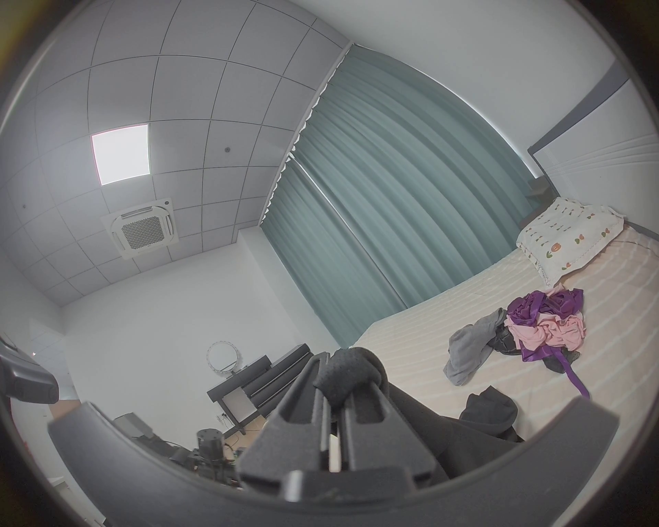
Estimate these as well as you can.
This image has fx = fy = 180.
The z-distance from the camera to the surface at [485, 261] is 1.222 m.
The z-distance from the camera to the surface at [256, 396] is 2.011 m.
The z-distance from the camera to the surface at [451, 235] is 1.370 m.
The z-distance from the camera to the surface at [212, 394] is 1.746 m.
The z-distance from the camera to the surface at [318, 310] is 2.998 m.
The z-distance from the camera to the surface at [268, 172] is 2.430 m.
